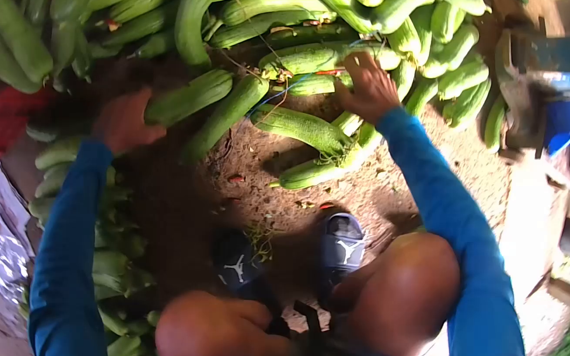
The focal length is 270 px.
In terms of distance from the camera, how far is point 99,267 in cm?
43.6

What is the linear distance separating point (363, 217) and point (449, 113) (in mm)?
360

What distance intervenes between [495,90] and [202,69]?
2.712ft

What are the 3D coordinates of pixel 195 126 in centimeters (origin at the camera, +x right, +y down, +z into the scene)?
(-18.3, -10.8, 52.1)

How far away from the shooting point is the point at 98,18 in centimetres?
36.4

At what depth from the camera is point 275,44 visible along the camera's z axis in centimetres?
49.1

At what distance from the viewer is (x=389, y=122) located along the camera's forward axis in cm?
36.5

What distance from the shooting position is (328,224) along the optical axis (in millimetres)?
641

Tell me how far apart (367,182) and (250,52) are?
1.354 ft

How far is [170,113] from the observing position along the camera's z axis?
435 mm

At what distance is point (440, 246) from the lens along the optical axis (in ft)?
0.866

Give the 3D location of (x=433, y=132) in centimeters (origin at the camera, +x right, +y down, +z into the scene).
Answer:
(40.6, -13.0, 64.5)

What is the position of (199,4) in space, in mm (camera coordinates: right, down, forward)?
(-140, -301, 371)

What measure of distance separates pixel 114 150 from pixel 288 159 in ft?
1.216

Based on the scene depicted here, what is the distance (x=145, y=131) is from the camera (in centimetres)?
38.0

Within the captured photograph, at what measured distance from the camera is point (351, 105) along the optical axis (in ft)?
1.326

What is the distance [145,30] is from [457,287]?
2.170 feet
